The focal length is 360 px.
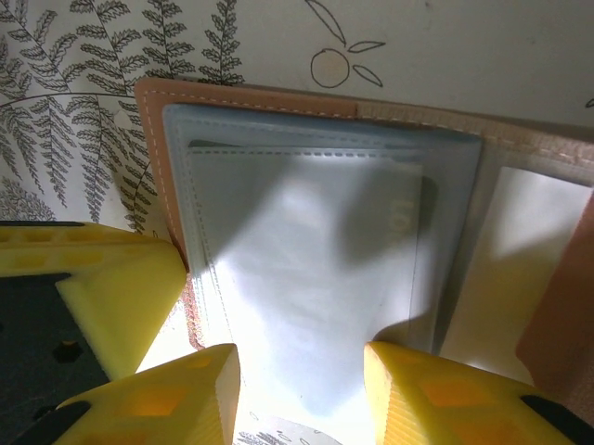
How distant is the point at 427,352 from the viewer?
8.2 centimetres

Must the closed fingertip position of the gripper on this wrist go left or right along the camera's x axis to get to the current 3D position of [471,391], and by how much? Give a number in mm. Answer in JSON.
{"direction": "right", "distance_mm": 31}

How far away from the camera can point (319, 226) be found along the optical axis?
8.1 centimetres

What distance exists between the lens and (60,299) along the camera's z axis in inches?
3.31

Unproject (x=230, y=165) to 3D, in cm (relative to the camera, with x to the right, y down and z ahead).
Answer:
(-1.6, -1.3, 8.4)

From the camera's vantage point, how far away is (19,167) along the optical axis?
146 millimetres

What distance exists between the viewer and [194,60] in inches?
3.48

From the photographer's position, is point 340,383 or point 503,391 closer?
point 503,391

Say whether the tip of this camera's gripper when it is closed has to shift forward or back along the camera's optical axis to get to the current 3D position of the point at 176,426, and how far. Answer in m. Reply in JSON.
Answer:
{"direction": "back", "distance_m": 0.037}

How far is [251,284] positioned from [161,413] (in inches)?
1.63

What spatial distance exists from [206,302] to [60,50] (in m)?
0.087

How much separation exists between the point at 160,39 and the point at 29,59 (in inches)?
2.23

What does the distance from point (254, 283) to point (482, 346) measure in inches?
2.29

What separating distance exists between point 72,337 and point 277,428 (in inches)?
3.97

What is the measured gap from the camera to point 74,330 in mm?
87

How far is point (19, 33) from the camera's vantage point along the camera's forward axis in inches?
4.34

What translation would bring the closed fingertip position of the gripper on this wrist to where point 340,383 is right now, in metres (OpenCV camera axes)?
(0.010, 0.011, 0.010)

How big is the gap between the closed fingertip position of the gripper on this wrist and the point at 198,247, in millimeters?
42

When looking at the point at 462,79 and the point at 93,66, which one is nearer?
the point at 462,79

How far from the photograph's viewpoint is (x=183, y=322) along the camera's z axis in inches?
5.78

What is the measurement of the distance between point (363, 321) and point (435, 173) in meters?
0.041

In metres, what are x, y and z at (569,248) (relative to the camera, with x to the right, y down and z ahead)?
(0.051, 0.005, 0.067)

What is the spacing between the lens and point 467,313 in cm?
8.3

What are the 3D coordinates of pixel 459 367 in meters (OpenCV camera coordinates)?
(0.033, 0.030, 0.074)

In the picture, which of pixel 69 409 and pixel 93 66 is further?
pixel 93 66
